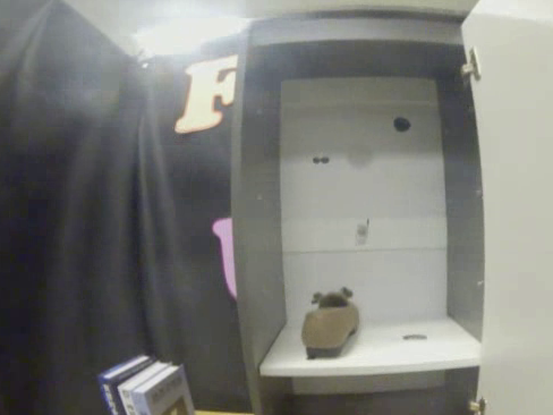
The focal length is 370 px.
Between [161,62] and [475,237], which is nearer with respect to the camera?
[475,237]

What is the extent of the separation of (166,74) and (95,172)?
0.428 metres

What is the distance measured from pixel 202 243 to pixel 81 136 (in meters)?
0.480

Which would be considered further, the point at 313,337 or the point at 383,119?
the point at 383,119

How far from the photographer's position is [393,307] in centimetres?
72.0

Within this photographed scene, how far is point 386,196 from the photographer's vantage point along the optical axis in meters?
0.741

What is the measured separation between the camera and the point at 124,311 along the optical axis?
3.005 feet

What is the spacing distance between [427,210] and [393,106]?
0.895 ft

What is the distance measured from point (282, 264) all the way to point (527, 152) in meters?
0.539

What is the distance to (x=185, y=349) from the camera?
0.956 metres

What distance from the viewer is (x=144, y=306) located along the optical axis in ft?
3.238

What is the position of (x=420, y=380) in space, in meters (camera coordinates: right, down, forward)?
(0.297, 0.418, 0.663)

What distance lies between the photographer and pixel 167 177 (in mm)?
1028

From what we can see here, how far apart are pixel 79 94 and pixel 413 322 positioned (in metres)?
1.032

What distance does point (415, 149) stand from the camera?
741mm

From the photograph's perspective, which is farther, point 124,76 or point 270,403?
point 124,76

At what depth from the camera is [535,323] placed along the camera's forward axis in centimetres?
29.9

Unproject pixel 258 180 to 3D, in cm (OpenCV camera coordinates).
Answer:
(-3.0, -5.1, 61.0)

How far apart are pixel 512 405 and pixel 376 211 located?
507mm

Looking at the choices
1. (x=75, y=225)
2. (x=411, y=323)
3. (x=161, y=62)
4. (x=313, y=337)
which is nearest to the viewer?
(x=313, y=337)

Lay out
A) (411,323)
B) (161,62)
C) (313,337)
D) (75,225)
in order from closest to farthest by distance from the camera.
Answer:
(313,337) → (411,323) → (75,225) → (161,62)

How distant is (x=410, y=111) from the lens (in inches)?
29.50

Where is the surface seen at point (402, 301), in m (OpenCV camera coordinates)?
(0.261, 0.221, 0.717)
